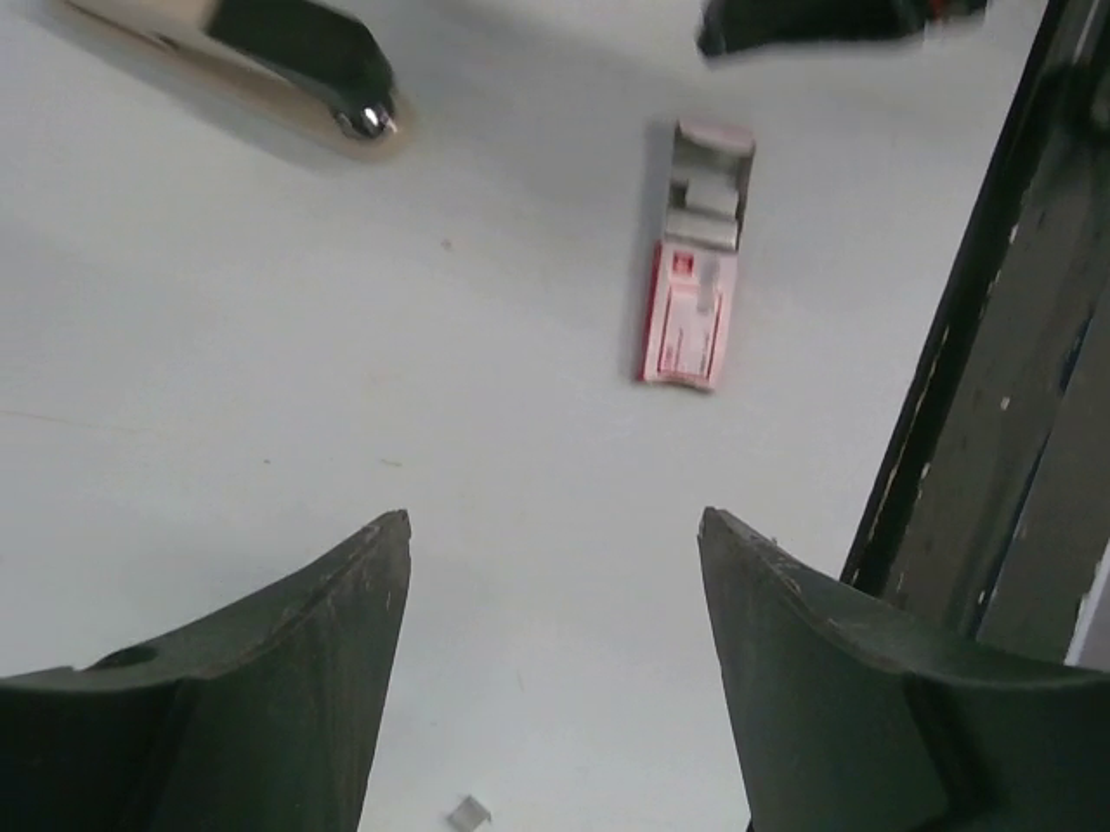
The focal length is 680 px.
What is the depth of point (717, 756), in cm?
35.2
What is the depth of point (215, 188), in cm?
29.9
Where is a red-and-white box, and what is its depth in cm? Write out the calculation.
Location: (696, 273)
Endpoints: (679, 383), (716, 125)
Size in the image = √((716 − 679)² + (383 − 125)²) = 261 px
Physical size ≈ 12.4 cm
Depth = focal length × physical size / size in the image = 680 × 12.4 / 261 = 32.3 cm
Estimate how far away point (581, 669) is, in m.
0.337
